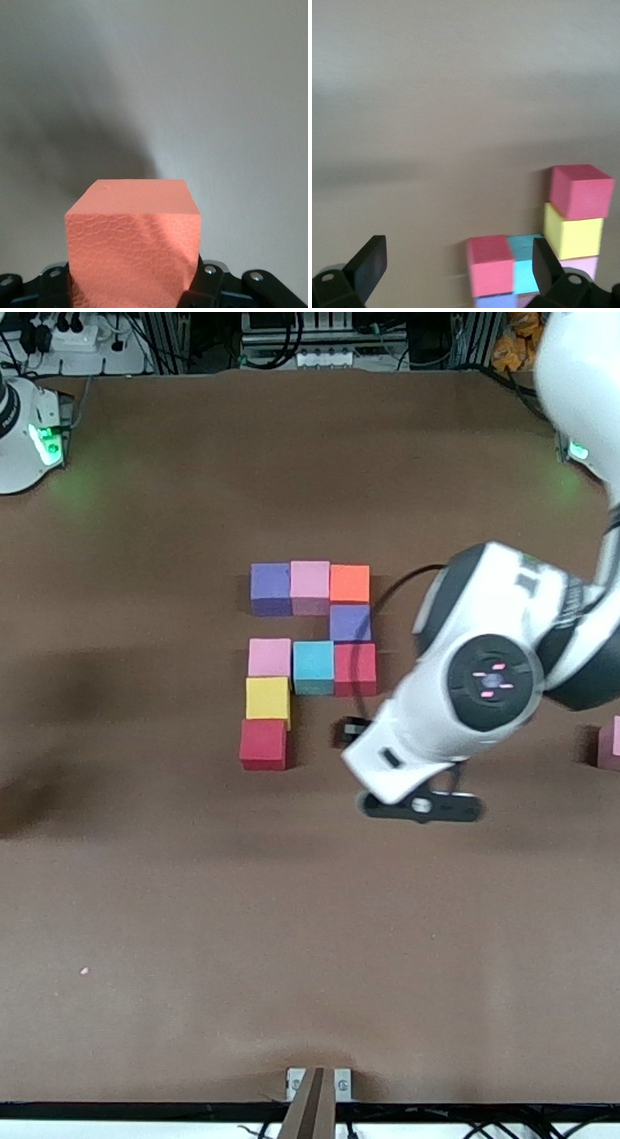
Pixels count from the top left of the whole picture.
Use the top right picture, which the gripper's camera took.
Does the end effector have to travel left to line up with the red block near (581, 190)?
No.
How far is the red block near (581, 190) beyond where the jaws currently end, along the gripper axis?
161 mm.
